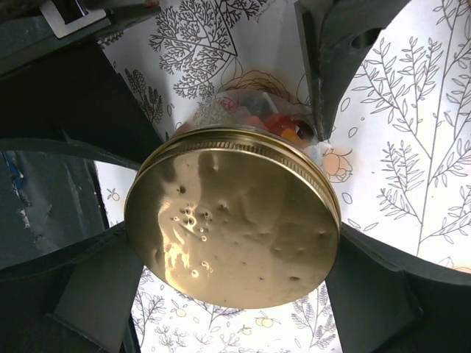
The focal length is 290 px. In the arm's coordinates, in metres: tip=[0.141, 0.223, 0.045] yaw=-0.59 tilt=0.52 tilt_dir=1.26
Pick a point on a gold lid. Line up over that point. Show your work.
Gold lid: at (232, 215)
Where the gripper would land: (233, 216)
Error right in the picture ≈ 0.007 m
Error up in the picture ≈ 0.022 m
Picture right, in the arm's axes = (cos(yaw), sin(yaw)) = (cos(-0.59), sin(-0.59)) = (0.831, -0.556)
Picture up, in the arm's axes = (-sin(yaw), cos(yaw)) = (0.556, 0.831)
Move = error right × picture right + error up × picture up = 0.007 × (0.831, -0.556) + 0.022 × (0.556, 0.831) = (0.018, 0.014) m
Target = tip + move = (0.141, 0.223) + (0.018, 0.014) = (0.159, 0.237) m
Length of the move = √(0.018² + 0.014²) = 0.023 m
Lined up before the move (within 0.02 m)? 0.023 ≥ 0.02, so no
